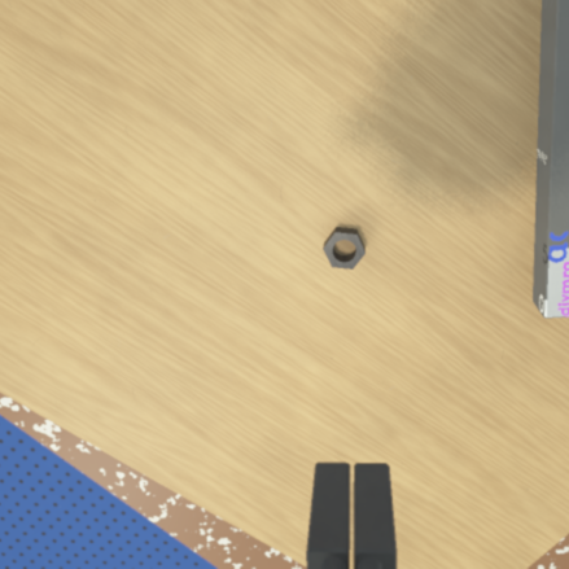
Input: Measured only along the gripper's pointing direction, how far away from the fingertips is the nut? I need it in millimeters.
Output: 174
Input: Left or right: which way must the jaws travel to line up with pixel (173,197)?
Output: left
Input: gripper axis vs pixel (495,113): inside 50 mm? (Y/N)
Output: N
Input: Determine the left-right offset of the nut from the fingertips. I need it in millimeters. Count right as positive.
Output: -5
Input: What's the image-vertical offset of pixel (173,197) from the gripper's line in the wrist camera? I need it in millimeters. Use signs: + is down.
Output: -28
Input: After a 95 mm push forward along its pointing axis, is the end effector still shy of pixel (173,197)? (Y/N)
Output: Y
